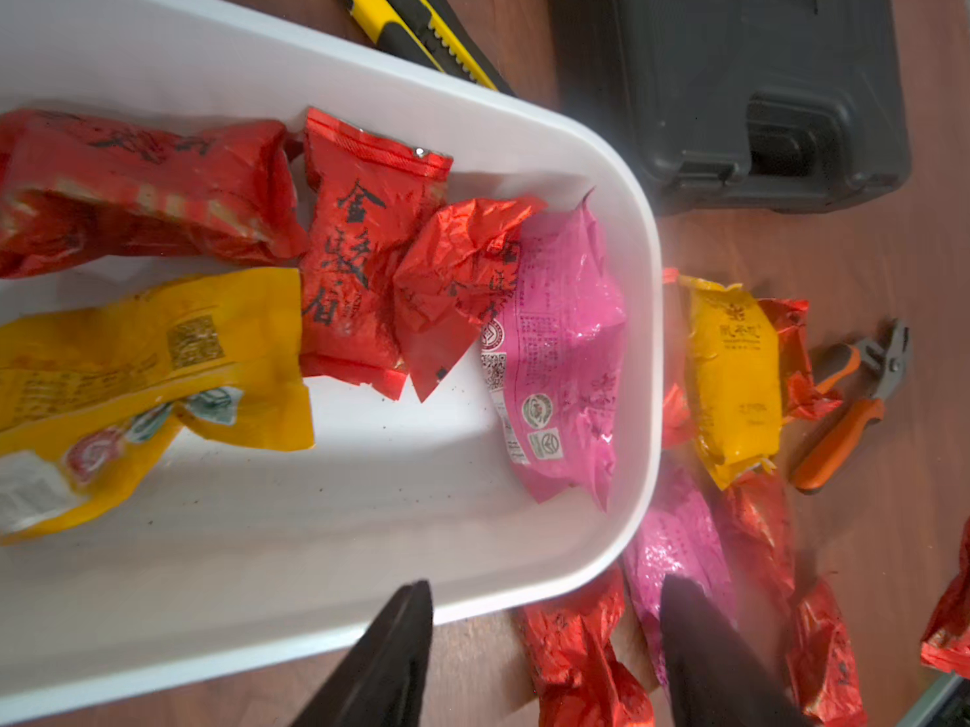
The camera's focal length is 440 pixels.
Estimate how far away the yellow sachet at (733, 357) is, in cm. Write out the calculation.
Physical size ≈ 10.1 cm
Edges: (726, 287), (745, 469)
Size in the image = √((745 - 726)² + (469 - 287)²) = 183 px
Depth = focal length × physical size / size in the image = 440 × 10.1 / 183 = 24.3 cm
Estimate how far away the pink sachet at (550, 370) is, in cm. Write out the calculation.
Physical size ≈ 11.9 cm
Edges: (540, 501), (563, 213)
Size in the image = √((563 - 540)² + (501 - 213)²) = 289 px
Depth = focal length × physical size / size in the image = 440 × 11.9 / 289 = 18.1 cm
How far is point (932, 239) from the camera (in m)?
0.433
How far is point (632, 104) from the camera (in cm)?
19.4
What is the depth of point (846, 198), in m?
0.283
